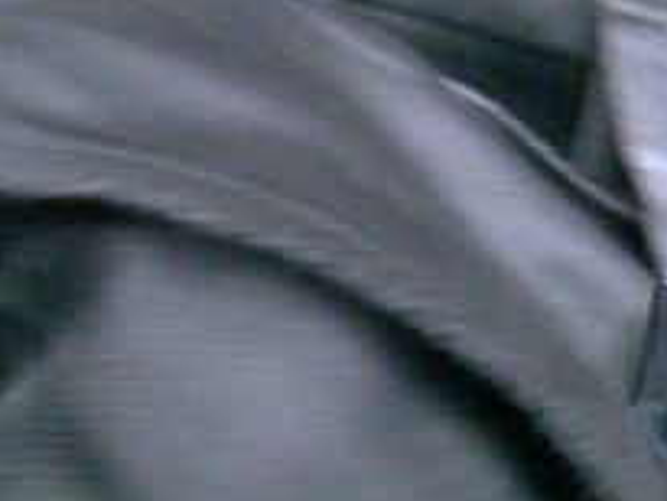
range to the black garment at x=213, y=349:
9 centimeters.
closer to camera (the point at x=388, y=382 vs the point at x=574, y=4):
The point at x=388, y=382.
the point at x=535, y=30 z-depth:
18 centimeters.
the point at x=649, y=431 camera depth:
9 centimeters.
